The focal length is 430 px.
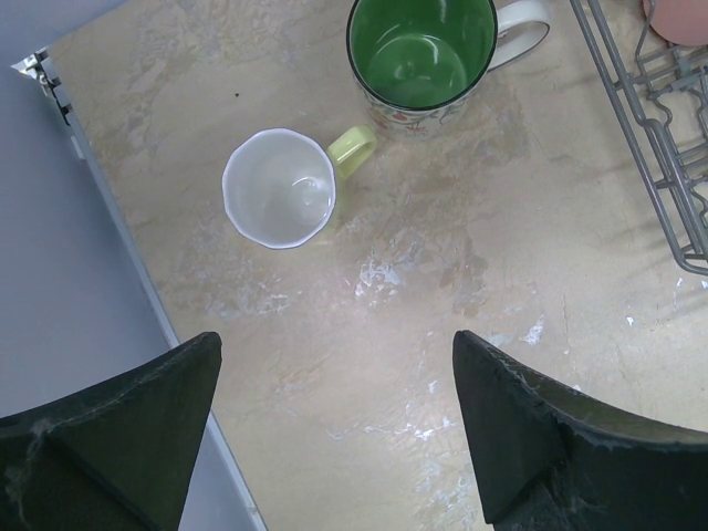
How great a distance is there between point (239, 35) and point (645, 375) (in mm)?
499

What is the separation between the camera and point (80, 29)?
0.42m

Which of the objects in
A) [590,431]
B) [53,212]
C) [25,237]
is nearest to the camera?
[590,431]

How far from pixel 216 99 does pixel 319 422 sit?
0.33m

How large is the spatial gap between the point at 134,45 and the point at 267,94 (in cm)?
14.3

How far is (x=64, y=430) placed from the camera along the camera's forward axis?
0.07 metres

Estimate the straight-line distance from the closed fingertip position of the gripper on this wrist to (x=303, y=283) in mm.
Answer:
275

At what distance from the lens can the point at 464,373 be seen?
134 millimetres

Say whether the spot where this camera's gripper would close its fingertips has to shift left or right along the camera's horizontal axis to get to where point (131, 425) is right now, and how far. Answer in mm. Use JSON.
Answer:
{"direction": "left", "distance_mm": 40}

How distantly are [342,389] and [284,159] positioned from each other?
229mm

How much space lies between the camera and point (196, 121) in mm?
417

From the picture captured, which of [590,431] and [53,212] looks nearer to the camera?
[590,431]

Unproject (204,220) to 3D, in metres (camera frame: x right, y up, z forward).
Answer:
(-0.153, 0.048, 0.424)

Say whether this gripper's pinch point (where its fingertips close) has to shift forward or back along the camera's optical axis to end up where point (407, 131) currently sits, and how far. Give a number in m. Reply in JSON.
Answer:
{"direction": "forward", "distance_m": 0.195}

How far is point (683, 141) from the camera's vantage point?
1.231 feet

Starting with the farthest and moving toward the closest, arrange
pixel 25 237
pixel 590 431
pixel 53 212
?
pixel 53 212 → pixel 25 237 → pixel 590 431

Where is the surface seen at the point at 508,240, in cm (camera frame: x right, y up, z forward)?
(13.8, 2.7, 39.8)

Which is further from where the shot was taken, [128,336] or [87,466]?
[128,336]

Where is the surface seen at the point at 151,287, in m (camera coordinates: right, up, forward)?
(-0.211, -0.018, 0.434)

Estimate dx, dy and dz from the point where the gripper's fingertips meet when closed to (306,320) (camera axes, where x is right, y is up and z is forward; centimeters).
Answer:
(-4.3, -2.5, 27.3)

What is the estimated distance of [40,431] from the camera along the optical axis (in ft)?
0.22

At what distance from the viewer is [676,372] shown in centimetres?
39.3

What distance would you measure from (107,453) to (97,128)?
44.4 cm

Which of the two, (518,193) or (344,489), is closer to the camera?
(518,193)

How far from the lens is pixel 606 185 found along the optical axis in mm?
386

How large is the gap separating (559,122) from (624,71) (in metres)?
0.08

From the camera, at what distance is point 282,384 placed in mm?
429
